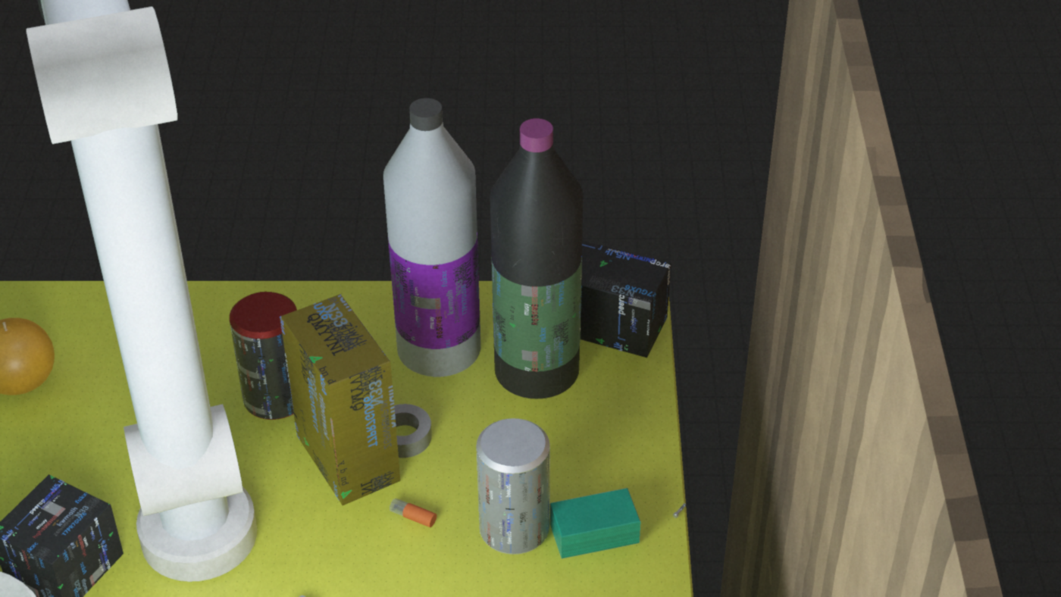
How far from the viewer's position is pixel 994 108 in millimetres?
3363

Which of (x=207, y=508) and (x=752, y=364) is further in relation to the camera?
(x=752, y=364)

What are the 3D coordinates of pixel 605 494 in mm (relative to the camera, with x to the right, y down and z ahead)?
(70, 184, 1617)

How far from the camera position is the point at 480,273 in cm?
301.8

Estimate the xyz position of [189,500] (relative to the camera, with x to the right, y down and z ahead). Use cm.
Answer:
(-30.2, 17.9, 152.7)

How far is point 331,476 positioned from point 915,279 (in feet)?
2.257

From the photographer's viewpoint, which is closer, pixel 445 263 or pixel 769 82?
pixel 445 263

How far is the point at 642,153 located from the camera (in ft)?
10.709

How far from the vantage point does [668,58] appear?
3491 millimetres

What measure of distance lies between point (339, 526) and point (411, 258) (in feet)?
0.873

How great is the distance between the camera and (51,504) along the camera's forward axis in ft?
5.111

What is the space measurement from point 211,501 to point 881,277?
667 millimetres

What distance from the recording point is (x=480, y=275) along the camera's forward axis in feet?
9.888

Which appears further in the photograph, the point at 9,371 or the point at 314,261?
the point at 314,261

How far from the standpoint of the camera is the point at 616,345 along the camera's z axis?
179.9 centimetres

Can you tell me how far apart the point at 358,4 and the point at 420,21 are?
0.492ft

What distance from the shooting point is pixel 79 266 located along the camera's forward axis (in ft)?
9.958
